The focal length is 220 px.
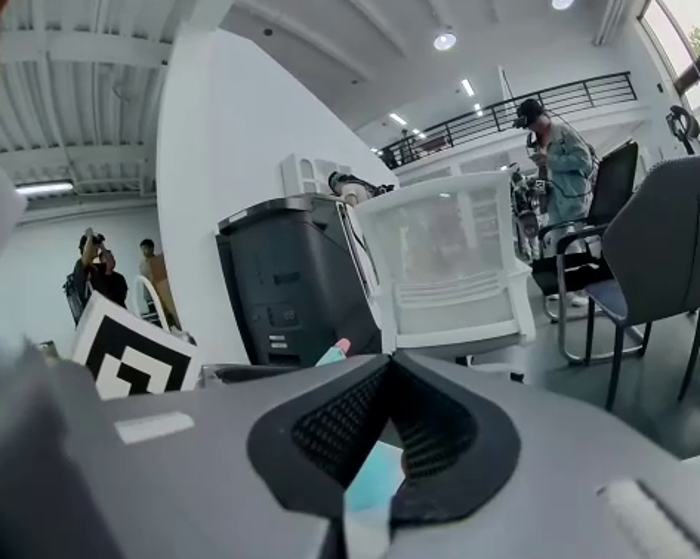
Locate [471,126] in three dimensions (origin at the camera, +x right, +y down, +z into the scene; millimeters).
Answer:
(2730, -3530, 3916)

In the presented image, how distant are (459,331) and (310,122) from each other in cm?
325.0

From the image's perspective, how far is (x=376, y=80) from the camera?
462.0 cm

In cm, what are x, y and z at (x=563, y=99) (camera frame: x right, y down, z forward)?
(413.3, -349.7, 228.6)

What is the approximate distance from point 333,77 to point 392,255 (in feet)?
21.773

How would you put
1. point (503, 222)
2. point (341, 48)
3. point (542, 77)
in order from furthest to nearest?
point (341, 48) → point (542, 77) → point (503, 222)

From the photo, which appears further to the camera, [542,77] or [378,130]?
[378,130]

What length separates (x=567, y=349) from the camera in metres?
0.777

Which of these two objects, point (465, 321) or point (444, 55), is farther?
point (444, 55)

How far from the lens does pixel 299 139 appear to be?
254.0 centimetres

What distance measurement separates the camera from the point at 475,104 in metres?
4.121

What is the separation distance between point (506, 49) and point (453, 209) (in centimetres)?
593.8

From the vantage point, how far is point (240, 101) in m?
1.889

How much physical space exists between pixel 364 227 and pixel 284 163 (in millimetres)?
2215

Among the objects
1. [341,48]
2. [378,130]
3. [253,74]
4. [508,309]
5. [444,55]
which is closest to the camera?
[508,309]

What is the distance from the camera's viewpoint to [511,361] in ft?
3.128

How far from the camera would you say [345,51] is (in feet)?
12.704

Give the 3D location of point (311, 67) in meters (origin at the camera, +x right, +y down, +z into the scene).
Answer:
(-1.211, -5.210, 4.170)

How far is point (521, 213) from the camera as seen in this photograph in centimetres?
257.0

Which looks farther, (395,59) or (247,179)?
(395,59)

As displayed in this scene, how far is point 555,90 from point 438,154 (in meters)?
3.066

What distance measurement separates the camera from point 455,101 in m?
4.259

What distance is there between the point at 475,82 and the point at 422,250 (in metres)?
6.176
